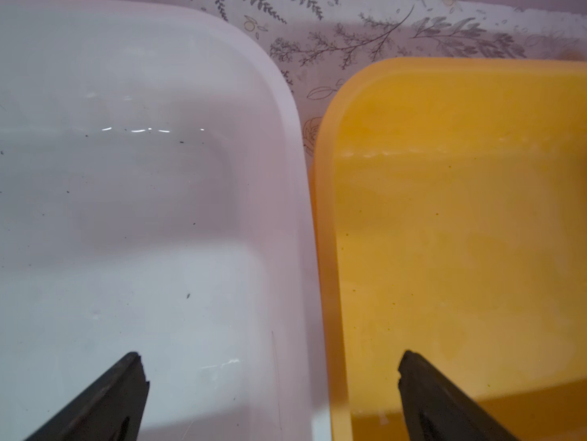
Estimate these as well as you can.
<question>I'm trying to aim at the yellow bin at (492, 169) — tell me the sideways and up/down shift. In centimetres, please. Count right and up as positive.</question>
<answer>(16.2, 2.0)</answer>
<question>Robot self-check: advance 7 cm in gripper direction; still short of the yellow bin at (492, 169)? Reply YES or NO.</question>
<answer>YES</answer>
